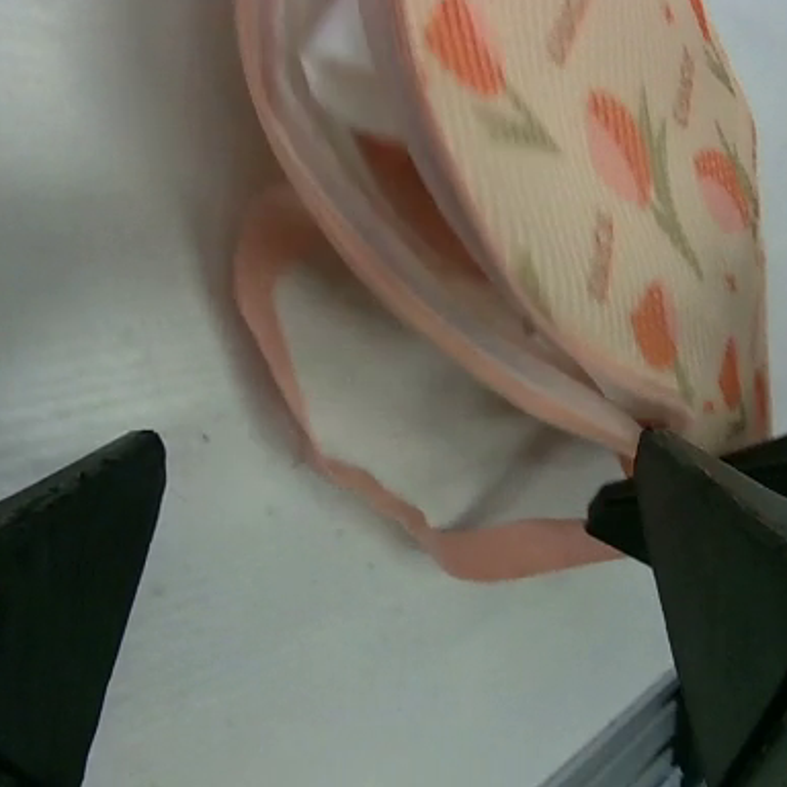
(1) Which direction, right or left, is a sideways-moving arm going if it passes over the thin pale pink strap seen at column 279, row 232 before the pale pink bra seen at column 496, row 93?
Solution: Right.
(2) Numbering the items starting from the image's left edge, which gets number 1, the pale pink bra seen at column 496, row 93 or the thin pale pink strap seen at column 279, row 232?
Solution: The thin pale pink strap.
